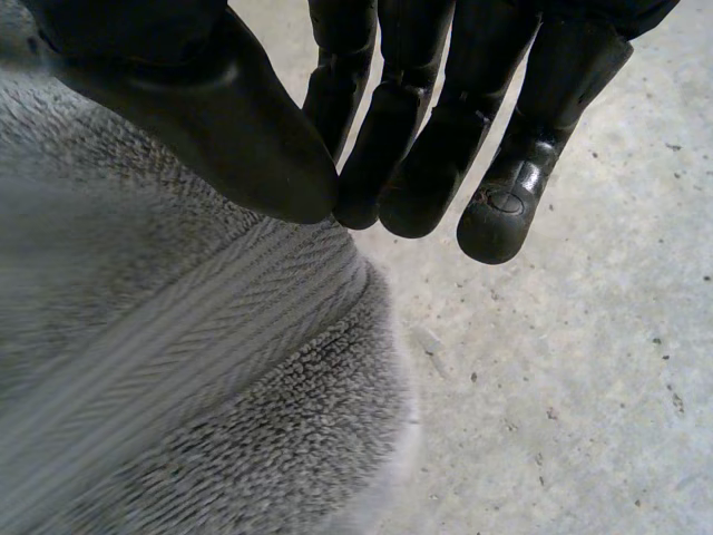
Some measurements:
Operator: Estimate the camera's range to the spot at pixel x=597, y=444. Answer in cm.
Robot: Maybe 52.3 centimetres.
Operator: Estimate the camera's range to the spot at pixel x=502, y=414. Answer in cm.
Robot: Maybe 54.5 centimetres.
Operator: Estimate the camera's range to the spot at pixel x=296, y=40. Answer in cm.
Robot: Maybe 67.7 centimetres.
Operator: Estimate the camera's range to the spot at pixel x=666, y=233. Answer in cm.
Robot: Maybe 59.6 centimetres.
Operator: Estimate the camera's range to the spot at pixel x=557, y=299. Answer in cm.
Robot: Maybe 57.6 centimetres.
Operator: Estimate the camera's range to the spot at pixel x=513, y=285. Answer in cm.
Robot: Maybe 58.4 centimetres.
